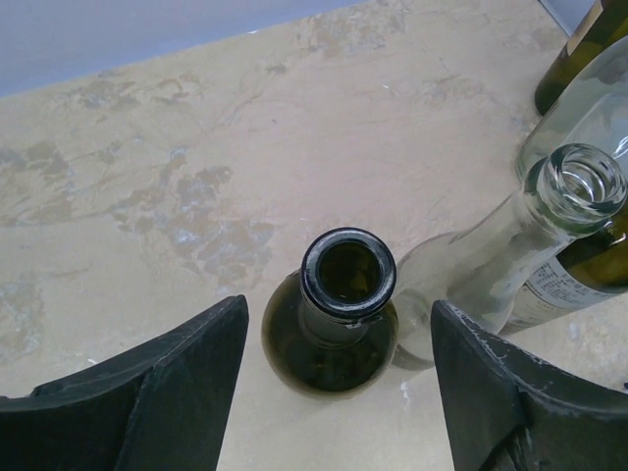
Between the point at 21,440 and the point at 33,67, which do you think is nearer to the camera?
the point at 21,440

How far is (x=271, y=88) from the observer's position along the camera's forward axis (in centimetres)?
51.9

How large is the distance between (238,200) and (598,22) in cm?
40.8

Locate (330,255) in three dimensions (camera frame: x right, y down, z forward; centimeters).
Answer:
(0.5, 0.6, 13.5)

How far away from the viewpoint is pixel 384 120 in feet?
1.656

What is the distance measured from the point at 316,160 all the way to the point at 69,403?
0.432 meters

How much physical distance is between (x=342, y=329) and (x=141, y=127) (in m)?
0.432

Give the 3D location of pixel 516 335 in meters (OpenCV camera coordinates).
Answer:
(0.205, 0.101, 0.408)

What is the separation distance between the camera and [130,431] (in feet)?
0.251

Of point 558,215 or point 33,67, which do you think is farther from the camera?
point 33,67

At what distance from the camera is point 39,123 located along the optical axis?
1.630 ft

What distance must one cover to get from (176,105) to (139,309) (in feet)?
0.780

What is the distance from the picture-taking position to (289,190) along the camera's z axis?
1.534ft

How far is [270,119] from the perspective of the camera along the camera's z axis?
0.502 meters

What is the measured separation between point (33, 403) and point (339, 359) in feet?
0.485

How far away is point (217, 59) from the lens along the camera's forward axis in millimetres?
535

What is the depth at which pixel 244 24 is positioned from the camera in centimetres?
54.7

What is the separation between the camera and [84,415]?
6.5 centimetres

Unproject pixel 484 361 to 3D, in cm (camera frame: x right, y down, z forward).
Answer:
(3.6, 2.6, 8.5)

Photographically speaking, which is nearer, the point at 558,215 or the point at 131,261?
the point at 558,215

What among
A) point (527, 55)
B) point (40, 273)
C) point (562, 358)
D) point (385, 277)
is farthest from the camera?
point (527, 55)

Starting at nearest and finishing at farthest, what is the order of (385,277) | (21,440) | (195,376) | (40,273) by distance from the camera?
1. (21,440)
2. (195,376)
3. (385,277)
4. (40,273)

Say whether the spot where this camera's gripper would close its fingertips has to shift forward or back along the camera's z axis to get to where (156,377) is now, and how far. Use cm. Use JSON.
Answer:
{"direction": "back", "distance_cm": 6.2}

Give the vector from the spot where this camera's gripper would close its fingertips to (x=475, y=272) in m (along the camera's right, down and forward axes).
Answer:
(0.071, -0.007, 0.053)

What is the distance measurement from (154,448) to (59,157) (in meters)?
0.480

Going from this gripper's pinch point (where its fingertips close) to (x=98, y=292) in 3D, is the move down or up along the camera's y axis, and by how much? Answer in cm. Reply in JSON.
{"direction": "down", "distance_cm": 3.0}

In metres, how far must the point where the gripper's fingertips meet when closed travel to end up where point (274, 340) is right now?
0.077
